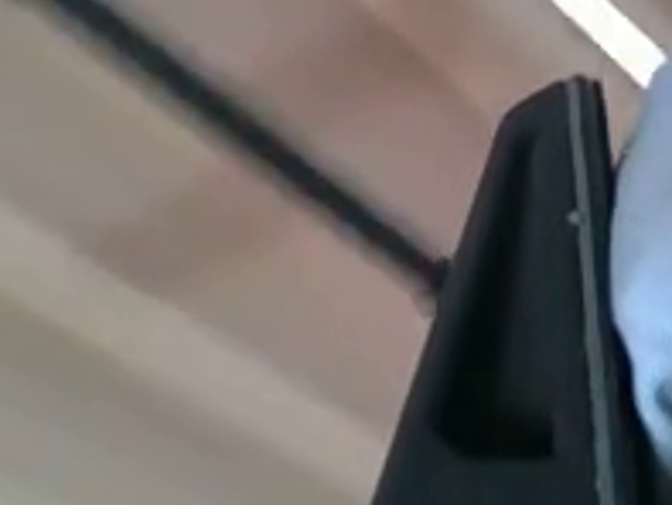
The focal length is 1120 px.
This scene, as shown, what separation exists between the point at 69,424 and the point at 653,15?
510 millimetres

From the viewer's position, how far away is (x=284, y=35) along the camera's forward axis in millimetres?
657

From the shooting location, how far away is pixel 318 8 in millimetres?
644

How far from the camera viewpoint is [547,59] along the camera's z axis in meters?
0.667

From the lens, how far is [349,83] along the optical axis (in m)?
0.677

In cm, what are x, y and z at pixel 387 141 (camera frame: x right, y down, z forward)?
(3.4, -7.1, 70.5)

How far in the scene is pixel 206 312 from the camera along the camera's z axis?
79.3cm

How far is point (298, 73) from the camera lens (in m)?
0.675

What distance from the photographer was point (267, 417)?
86.2 centimetres

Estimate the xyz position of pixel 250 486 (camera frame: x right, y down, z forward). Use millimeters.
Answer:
(-62, 181, 908)

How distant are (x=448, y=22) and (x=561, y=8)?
0.224 feet

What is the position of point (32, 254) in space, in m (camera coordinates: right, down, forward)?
(-0.190, -0.001, 0.755)

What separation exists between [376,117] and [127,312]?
22.6 cm

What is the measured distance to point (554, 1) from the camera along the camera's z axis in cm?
64.2

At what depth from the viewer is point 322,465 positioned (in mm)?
899

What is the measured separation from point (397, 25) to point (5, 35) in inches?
8.64
